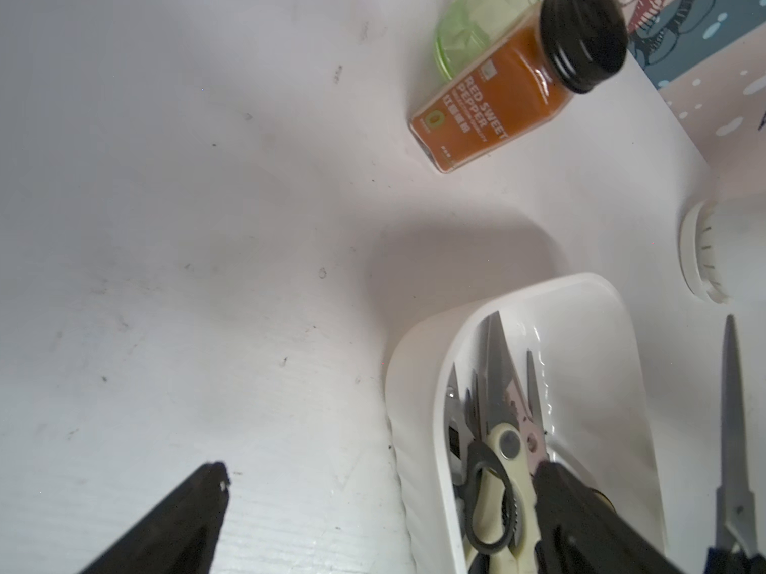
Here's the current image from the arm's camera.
Input: In the approach direction, what's the distance between the fingertips and the orange spice bottle located at 495,94?
Output: around 0.126 m
Input: teleop check: sideways distance from claw to the orange spice bottle located at 495,94?
Output: 0.056 m to the right
Input: For alignment with the orange spice bottle located at 495,94, how much vertical motion in the tool frame does the gripper need?
Output: 0.091 m up
